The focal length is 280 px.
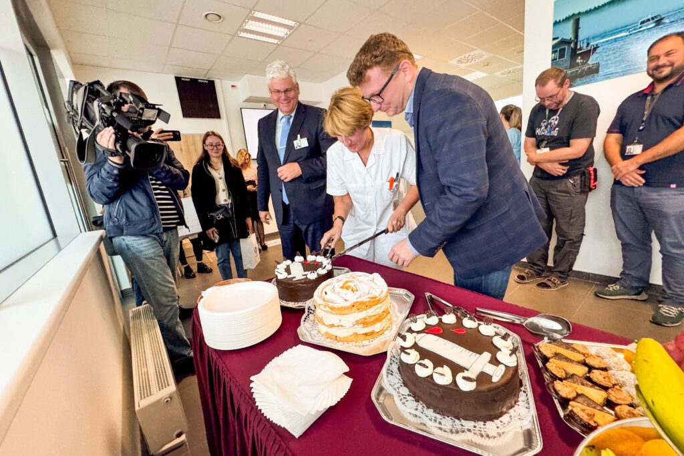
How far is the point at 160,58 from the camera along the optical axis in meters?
4.40

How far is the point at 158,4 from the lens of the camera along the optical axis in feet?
10.1

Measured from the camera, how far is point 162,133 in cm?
158

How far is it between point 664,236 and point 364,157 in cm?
241

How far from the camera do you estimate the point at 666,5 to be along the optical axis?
212cm

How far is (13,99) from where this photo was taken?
1412 mm

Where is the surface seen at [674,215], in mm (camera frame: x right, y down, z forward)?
(2458, -94, 2090)

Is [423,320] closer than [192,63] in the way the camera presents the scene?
Yes

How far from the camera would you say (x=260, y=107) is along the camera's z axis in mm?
6121

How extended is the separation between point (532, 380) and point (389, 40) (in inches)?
44.6

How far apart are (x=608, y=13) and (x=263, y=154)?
309cm

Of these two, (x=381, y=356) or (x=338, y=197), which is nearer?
(x=381, y=356)

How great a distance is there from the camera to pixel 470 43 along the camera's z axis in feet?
16.3

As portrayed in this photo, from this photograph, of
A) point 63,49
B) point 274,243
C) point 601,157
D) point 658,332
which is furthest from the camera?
point 274,243

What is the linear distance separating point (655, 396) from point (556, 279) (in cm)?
312

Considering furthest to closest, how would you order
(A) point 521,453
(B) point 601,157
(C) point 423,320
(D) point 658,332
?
(B) point 601,157
(D) point 658,332
(C) point 423,320
(A) point 521,453

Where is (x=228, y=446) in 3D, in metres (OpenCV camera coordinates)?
(-0.37, 0.71, 0.91)

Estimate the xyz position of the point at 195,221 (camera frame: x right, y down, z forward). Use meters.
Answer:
(-2.49, -0.10, 4.82)

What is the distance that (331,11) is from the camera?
3564 millimetres

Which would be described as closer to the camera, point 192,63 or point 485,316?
point 485,316

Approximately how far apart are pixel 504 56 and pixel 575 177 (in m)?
4.68

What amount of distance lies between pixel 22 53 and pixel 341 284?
200 cm

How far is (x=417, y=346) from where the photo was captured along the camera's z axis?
64 cm
